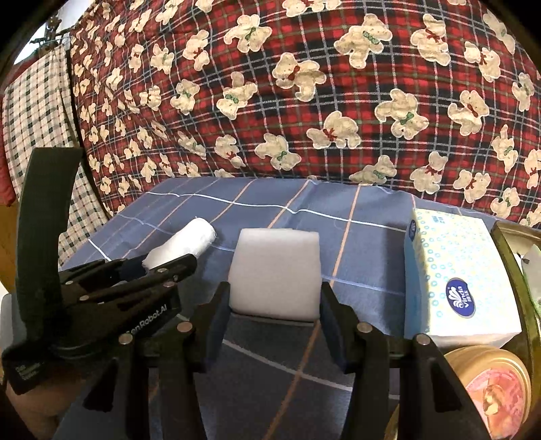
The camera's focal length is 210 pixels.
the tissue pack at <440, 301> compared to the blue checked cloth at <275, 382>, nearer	tissue pack
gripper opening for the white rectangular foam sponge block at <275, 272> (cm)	5.3
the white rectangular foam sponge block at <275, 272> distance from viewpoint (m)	0.116
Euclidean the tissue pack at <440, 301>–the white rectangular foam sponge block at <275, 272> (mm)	104
